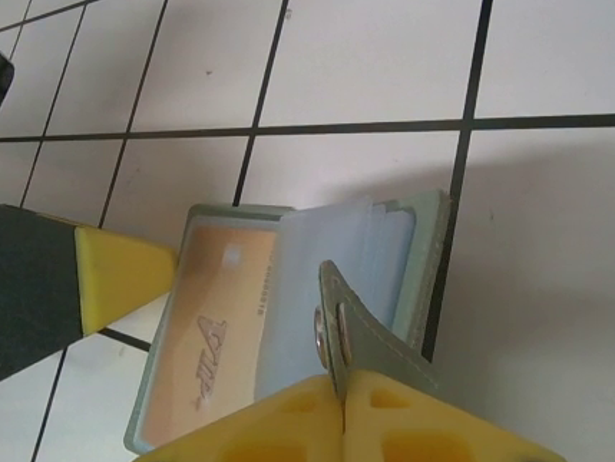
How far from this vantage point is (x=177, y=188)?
0.884 ft

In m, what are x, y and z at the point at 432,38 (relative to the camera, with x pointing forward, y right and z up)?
(0.197, 0.045, 0.069)

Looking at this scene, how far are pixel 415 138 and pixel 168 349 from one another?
127 mm

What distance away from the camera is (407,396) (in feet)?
0.268

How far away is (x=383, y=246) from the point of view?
157mm

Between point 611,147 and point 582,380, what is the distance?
6.3cm

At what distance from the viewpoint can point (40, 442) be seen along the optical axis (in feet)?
0.955

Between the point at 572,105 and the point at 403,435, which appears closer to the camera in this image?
the point at 403,435

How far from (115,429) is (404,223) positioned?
0.174 meters

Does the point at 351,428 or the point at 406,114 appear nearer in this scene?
the point at 351,428

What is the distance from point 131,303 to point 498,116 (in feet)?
0.452

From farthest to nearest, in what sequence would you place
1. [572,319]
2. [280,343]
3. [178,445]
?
1. [280,343]
2. [572,319]
3. [178,445]

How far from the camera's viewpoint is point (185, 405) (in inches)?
8.56

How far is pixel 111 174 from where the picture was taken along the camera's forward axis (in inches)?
12.20

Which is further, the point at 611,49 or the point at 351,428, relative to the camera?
the point at 611,49

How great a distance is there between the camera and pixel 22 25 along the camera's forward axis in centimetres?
45.2

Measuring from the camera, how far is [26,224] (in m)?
0.182

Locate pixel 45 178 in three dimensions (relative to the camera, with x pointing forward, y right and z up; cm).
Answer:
(35.9, -16.4, 3.3)

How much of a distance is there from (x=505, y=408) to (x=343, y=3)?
0.165 m

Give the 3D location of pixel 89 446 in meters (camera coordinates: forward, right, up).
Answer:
(0.265, -0.098, -0.097)

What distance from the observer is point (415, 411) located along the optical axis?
0.253 feet

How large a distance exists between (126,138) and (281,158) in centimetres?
12.0

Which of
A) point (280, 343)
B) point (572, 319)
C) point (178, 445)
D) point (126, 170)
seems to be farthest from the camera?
point (126, 170)
